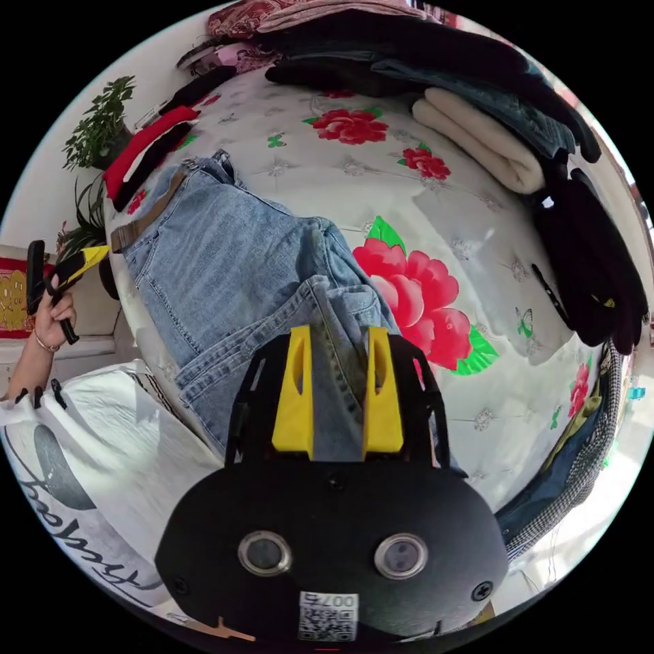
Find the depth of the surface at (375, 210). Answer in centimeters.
19.9 centimeters
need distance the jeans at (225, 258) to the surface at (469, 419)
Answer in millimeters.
346 millimeters
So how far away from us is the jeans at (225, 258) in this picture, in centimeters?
18.4 centimeters
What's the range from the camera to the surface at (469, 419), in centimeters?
18.4 centimeters
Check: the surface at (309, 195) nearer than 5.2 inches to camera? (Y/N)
N
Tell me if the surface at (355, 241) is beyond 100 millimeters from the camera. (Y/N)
Y
